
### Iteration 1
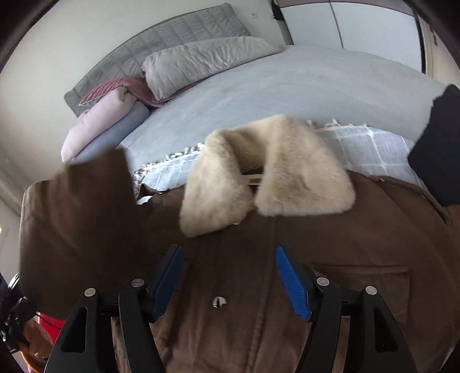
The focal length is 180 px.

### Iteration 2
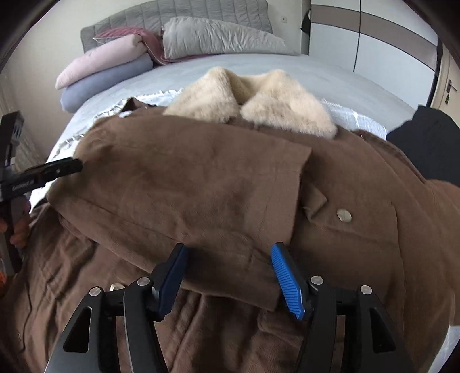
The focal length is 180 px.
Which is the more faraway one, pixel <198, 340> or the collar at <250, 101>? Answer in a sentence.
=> The collar at <250, 101> is the farther one.
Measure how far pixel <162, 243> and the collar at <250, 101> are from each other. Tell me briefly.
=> Roughly 8.5 in.
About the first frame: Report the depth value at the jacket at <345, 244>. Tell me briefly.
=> Approximately 5.8 in.
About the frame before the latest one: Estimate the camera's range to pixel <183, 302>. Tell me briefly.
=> 7.2 in.
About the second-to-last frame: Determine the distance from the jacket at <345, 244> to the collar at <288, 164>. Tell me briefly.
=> Looks like 5.0 in.
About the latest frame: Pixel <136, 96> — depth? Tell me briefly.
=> Roughly 16.7 in.
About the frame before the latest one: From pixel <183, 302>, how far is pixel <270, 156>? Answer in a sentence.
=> My estimate is 8.8 in.
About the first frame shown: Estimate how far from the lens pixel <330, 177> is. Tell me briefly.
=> Maybe 7.6 in.
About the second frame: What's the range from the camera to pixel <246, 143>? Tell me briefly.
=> Approximately 6.7 in.
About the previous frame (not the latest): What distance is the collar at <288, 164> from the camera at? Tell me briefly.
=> Approximately 8.9 in.
